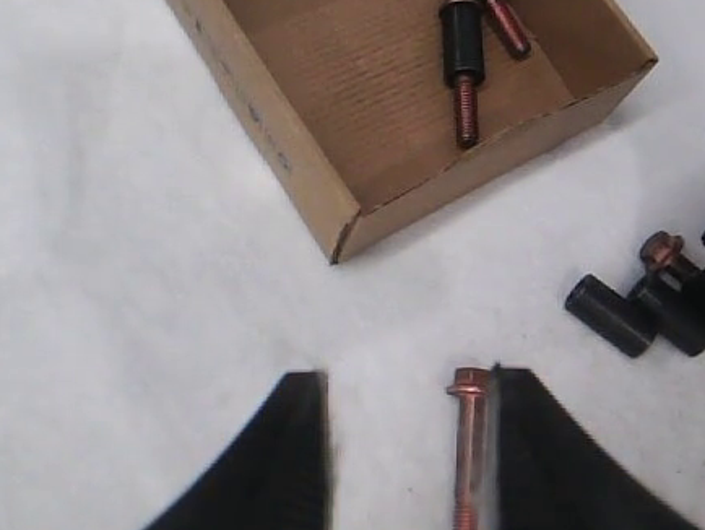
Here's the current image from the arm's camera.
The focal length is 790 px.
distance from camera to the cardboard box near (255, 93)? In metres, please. Depth: 0.295 m.
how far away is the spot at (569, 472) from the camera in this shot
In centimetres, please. I'd say 8.7 cm.
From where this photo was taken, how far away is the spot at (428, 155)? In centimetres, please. Roughly 33.7 cm.
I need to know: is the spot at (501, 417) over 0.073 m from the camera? Yes.
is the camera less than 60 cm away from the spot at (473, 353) Yes.
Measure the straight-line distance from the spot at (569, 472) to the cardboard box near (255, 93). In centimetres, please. Looks like 23.4 cm.
